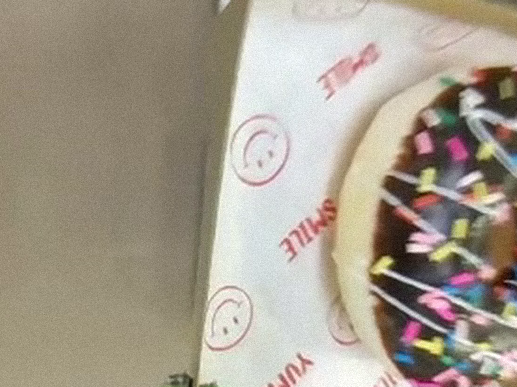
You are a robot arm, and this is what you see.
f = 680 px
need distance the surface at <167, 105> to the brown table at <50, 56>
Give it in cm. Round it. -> 10
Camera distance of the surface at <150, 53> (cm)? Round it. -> 50
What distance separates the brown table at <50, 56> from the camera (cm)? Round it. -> 48
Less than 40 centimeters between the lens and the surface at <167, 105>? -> No.
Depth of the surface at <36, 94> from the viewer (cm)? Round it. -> 49
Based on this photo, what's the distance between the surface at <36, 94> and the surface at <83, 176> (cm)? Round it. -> 7
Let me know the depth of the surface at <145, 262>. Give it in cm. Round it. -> 54
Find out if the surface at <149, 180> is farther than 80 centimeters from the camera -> No.
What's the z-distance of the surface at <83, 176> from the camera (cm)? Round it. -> 51
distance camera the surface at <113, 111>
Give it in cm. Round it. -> 51
